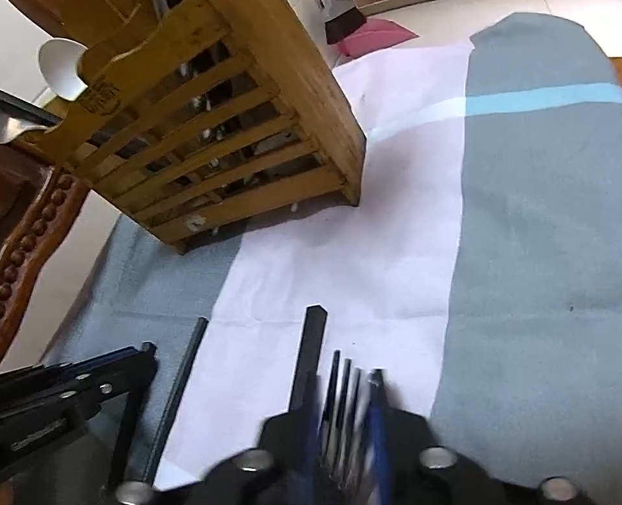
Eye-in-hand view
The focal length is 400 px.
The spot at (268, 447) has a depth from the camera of 8.3 centimeters.
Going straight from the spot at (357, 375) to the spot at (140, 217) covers 17.4 centimeters.
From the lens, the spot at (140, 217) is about 23.8 centimeters away.
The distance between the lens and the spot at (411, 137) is 19.8 centimeters.
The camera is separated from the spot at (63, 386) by 15.2 centimeters.
